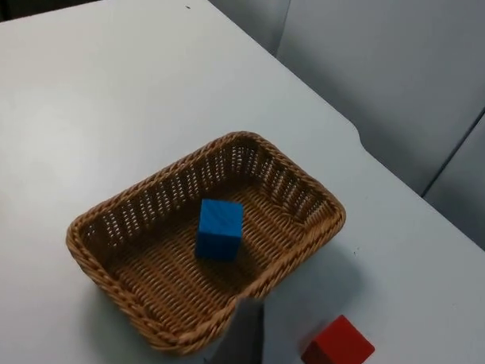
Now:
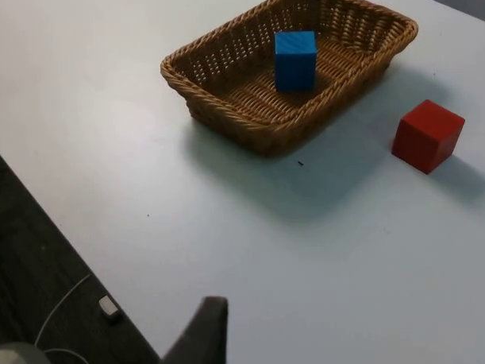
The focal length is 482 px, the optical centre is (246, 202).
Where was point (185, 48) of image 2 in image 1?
[100, 208]
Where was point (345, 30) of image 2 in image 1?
[276, 188]
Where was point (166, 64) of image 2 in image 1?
[73, 233]
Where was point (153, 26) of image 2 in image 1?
[74, 135]
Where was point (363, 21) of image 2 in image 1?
[294, 186]
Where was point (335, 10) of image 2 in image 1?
[269, 166]
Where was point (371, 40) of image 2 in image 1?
[300, 207]
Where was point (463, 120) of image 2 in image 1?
[372, 348]
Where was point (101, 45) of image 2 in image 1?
[8, 153]
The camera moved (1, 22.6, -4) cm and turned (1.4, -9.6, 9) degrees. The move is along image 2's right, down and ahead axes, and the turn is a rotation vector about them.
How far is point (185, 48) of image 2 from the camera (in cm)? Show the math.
Same point in image 1: (100, 208)
Lens distortion: small
With the camera's turn undone = (100, 208) rotated by (-1.4, 9.6, -9) degrees = (188, 235)
Parallax in y = 235 - 48 = 187 px
Pixels from centre = 235 - 202 = 33 px
Depth = (focal length × move down - pixels from centre × move ahead) / parallax = (482 × 22.6 - 33 × (-4)) / 187 = (10893.2 - (-132)) / 187 = 11025.2 / 187 = 59.0 cm
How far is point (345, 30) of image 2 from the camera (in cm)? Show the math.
Same point in image 1: (276, 188)
Lens distortion: small
With the camera's turn undone = (276, 188) rotated by (-1.4, 9.6, -9) degrees = (357, 188)
Parallax in y = 188 - 30 = 158 px
Pixels from centre = 188 - 202 = -14 px
Depth = (focal length × move down - pixels from centre × move ahead) / parallax = (482 × 22.6 - (-14) × (-4)) / 158 = (10893.2 - 56) / 158 = 10837.2 / 158 = 68.6 cm
